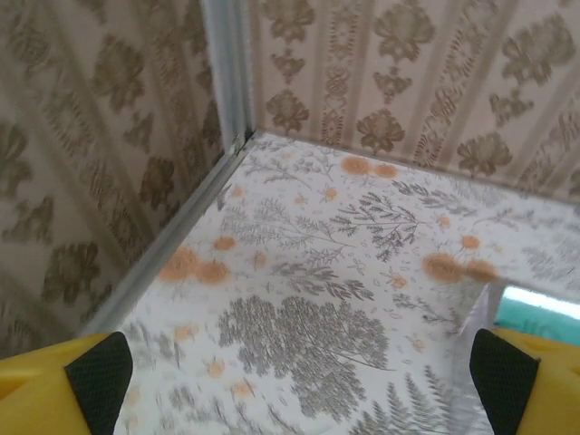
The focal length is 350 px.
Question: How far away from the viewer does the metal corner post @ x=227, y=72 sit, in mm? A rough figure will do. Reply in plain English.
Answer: I'd say 483 millimetres.

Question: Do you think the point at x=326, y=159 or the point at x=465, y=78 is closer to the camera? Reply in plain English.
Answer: I'd say the point at x=465, y=78.

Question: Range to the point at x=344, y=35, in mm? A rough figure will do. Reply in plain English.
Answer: It's 429 millimetres away.

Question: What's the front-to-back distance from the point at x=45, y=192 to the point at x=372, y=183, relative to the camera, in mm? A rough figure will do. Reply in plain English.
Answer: Around 171 millimetres, I think.

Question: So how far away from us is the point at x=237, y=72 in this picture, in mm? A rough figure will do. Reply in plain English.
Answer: Roughly 489 millimetres from the viewpoint.

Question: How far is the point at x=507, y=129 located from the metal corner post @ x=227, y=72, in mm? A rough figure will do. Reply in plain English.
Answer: Straight line: 372 millimetres.

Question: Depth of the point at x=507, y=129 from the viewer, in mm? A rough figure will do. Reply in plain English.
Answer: 437 millimetres from the camera.

